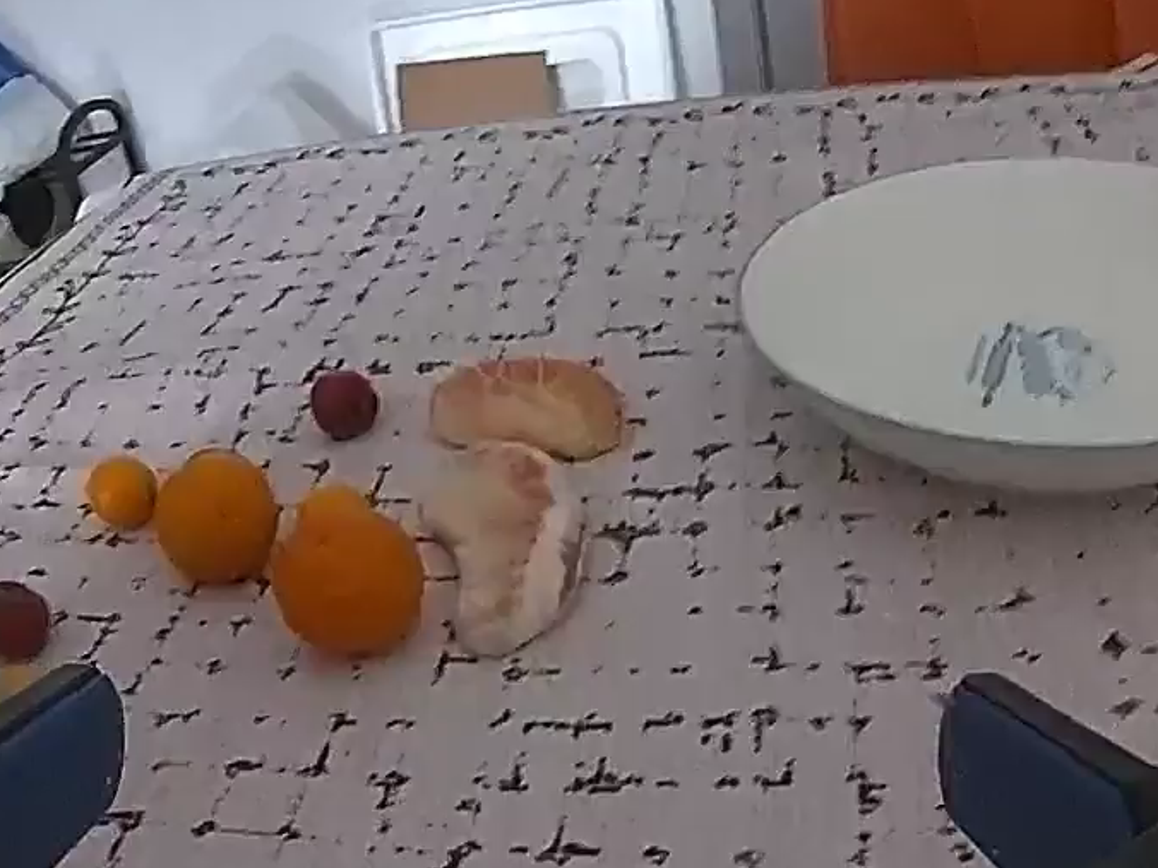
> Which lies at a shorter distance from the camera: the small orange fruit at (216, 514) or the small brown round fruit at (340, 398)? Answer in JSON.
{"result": "small orange fruit"}
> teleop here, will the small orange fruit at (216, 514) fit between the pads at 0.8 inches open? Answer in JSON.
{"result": false}
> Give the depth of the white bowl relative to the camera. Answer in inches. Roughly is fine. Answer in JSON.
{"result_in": 17}
